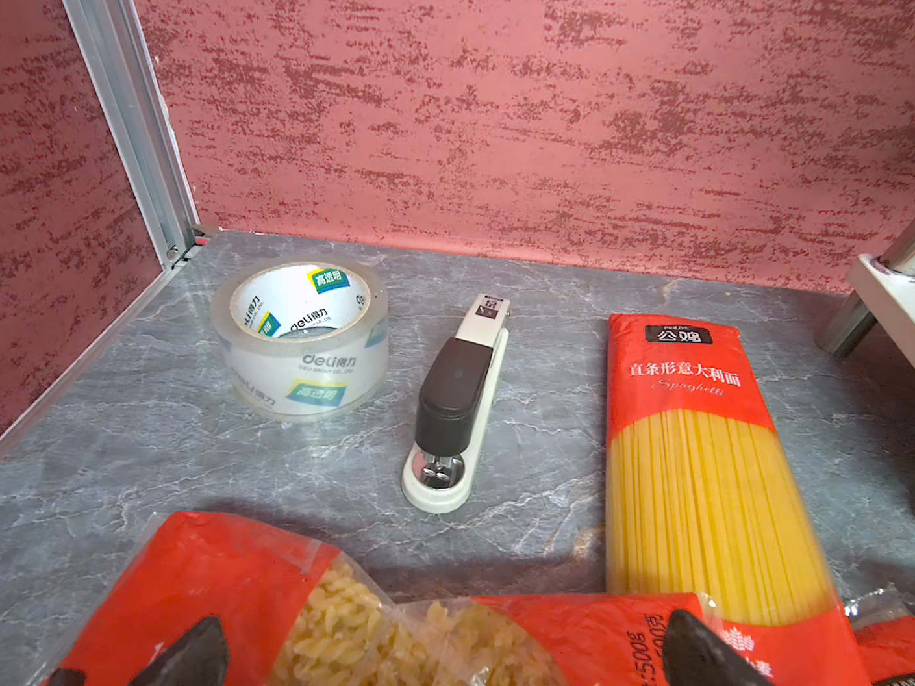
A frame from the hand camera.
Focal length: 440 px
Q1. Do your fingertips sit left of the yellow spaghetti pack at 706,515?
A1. yes

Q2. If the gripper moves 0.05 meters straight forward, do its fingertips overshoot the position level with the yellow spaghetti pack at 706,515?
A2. no

